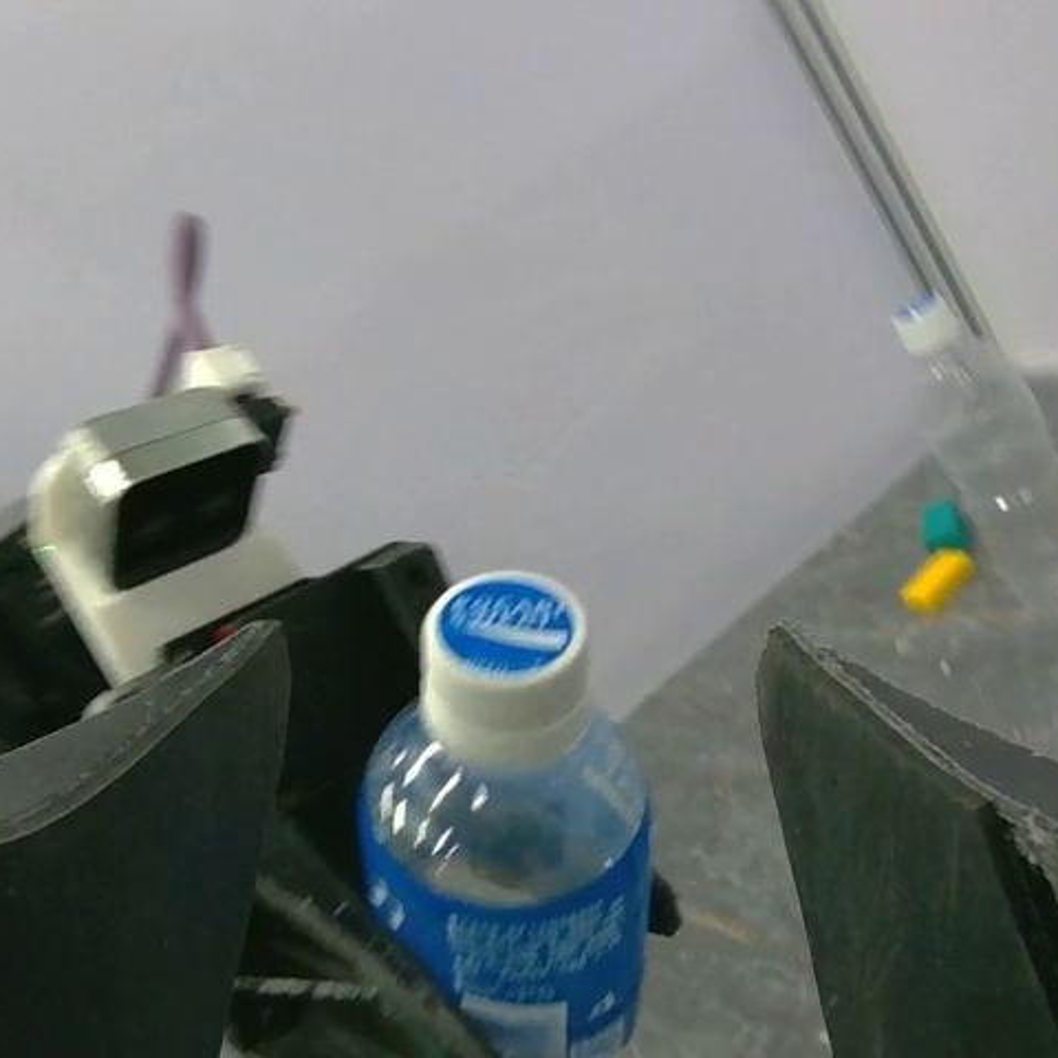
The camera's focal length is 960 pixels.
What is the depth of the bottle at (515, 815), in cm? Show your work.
Real size ≈ 5.8 cm
Endpoints: (360, 815), (649, 815)
Size in pixels = 649 − 360 = 289 px
Distance from the camera = focal length × real size ÷ size in pixels = 960 × 5.8 ÷ 289 = 19.3 cm
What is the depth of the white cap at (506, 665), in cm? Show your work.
Real size ≈ 3.5 cm
Endpoints: (506, 571), (506, 765)
Size in pixels = 765 − 571 = 194 px
Distance from the camera = focal length × real size ÷ size in pixels = 960 × 3.5 ÷ 194 = 17.3 cm
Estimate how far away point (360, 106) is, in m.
0.75
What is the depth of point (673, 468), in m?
0.87
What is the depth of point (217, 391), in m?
0.24
